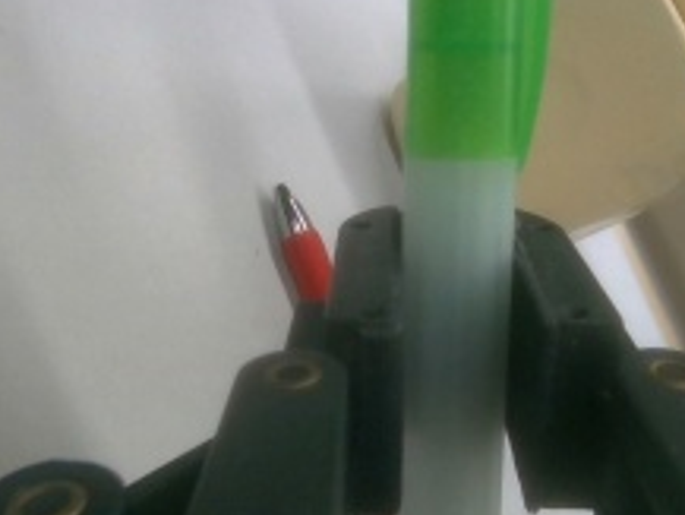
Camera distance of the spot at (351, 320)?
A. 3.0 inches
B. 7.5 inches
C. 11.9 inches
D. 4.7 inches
A. 3.0 inches
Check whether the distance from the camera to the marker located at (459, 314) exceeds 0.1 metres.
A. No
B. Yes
A. No
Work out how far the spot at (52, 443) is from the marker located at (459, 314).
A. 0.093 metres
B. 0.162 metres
A. 0.093 metres
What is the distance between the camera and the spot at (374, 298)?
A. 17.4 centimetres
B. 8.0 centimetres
B. 8.0 centimetres
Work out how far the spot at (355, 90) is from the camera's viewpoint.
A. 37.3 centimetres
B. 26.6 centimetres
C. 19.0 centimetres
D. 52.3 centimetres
B. 26.6 centimetres
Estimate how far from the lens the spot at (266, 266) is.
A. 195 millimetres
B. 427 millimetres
A. 195 millimetres
